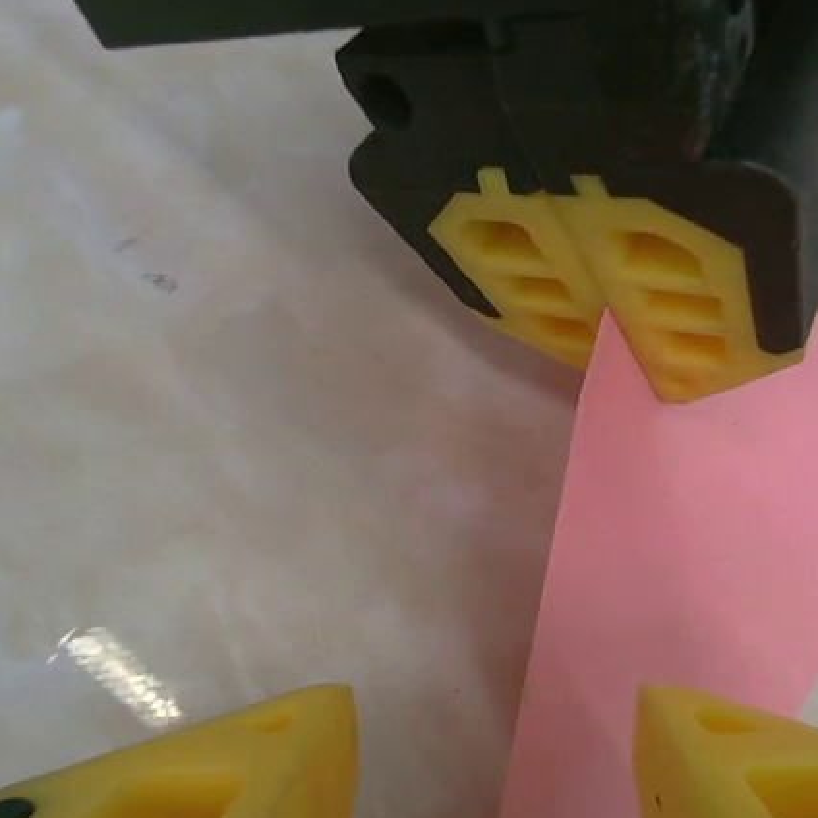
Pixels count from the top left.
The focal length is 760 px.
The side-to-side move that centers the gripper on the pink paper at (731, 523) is 49 millimeters to the right.
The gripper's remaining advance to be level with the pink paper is 65 millimeters.
